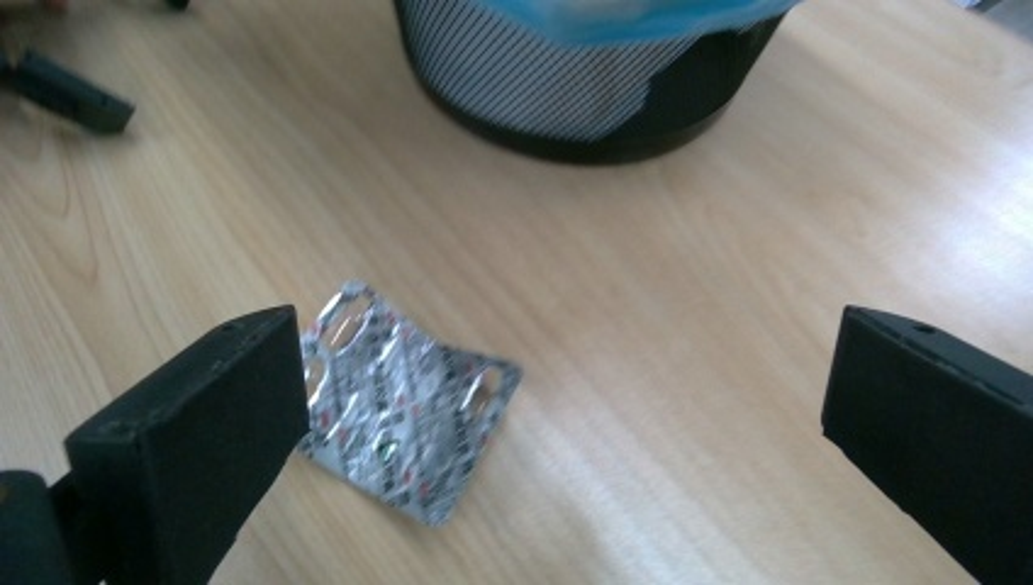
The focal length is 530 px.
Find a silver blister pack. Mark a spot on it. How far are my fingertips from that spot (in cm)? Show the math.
Where the fingertips would meet: pixel (557, 332), depth ≈ 11.2 cm
Silver blister pack: pixel (410, 396), depth ≈ 19.0 cm
Forward = object depth − fingertip depth = 19.0 − 11.2 = 7.8 cm
Right of the fingertips ≈ -4.6 cm
Down from the fingertips ≈ 2.8 cm
Straight-line distance = √(forward² + right² + down²) = √(7.8² + (-4.6)² + 2.8²) = 9.5 cm
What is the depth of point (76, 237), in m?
0.224
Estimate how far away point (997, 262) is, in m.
0.242
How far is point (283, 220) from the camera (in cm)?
23.2
